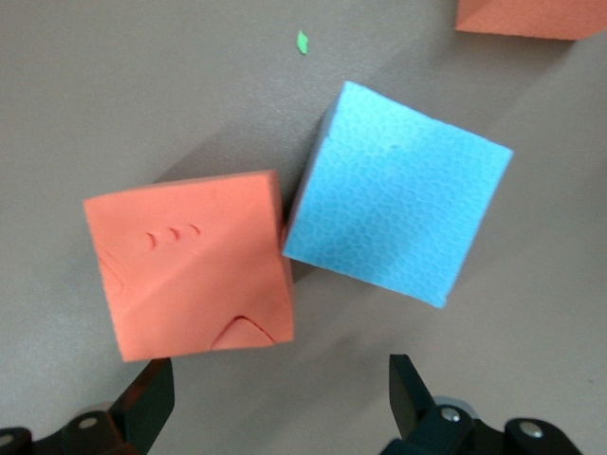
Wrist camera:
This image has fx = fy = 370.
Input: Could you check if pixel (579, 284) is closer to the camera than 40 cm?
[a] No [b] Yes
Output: [b]
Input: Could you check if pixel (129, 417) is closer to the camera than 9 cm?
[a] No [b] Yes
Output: [a]
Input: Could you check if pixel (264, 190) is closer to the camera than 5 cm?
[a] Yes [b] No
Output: [b]
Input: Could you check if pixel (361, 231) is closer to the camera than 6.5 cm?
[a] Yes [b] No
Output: [b]
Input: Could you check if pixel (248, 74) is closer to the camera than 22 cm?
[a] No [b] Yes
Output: [b]
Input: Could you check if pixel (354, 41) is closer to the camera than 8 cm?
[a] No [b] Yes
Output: [a]
